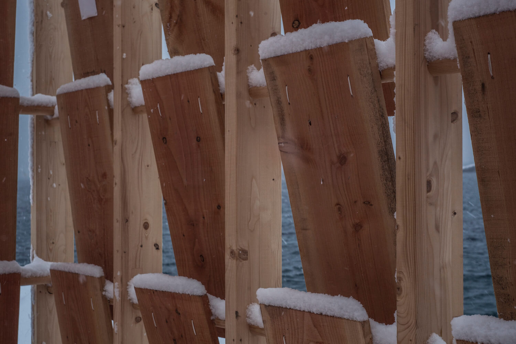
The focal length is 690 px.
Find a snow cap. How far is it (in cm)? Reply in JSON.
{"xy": [313, 38], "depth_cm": 122.6}
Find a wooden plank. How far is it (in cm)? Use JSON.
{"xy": [338, 169], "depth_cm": 124.4}
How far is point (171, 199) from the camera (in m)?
1.52
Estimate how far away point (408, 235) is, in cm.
112.4
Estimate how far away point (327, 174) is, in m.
1.26
